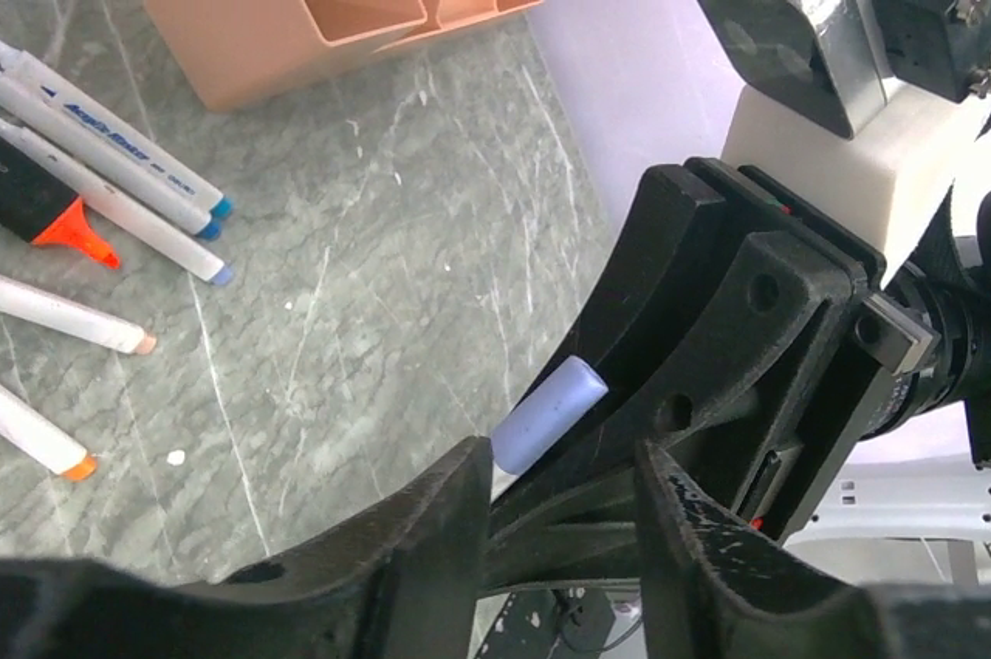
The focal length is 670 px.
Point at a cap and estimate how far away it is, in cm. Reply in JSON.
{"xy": [548, 415], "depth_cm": 16.3}
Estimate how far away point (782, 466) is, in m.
0.168
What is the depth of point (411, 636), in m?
0.083
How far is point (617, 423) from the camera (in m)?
0.155
